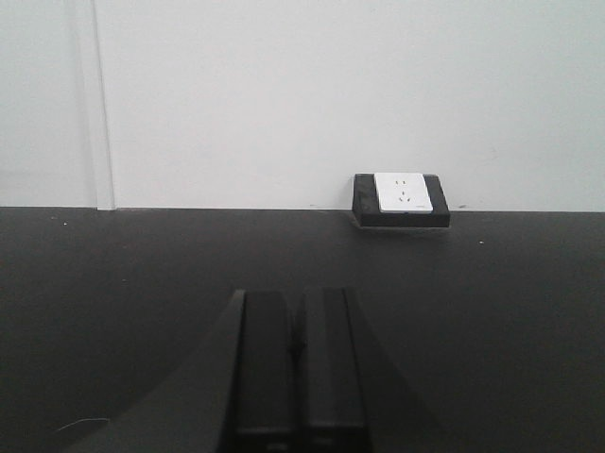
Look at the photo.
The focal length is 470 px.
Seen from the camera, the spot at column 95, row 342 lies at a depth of 17 in.
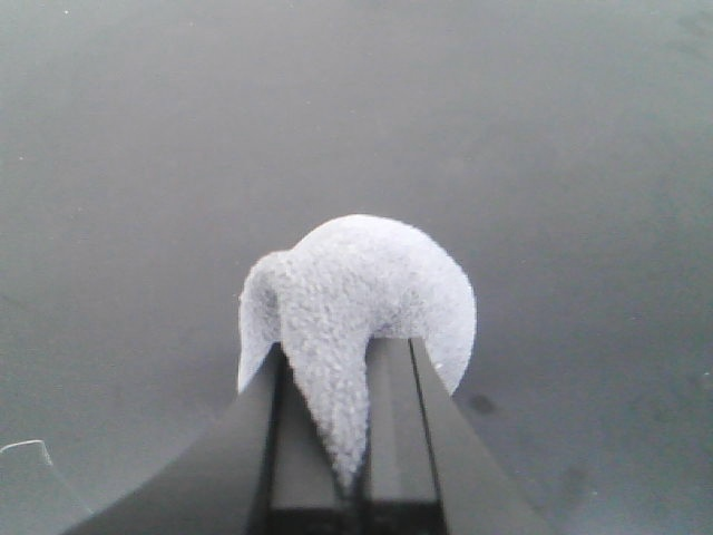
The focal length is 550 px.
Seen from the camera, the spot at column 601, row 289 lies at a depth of 15 in.
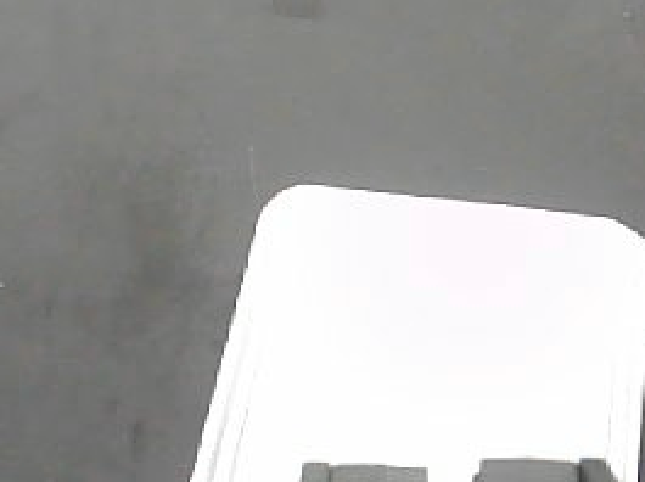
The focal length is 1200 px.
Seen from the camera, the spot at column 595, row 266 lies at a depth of 17 in.
